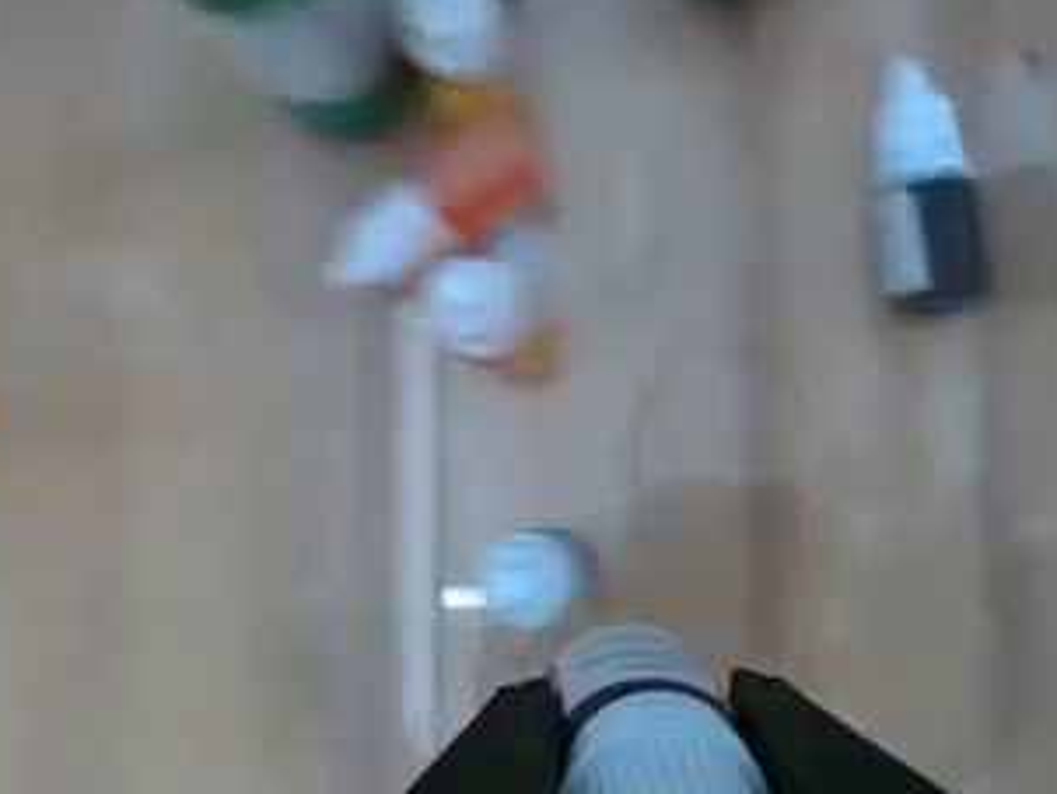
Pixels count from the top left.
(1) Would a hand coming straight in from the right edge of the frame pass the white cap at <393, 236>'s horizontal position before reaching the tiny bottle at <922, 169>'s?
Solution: No
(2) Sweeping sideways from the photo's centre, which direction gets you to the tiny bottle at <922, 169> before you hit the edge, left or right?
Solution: Right
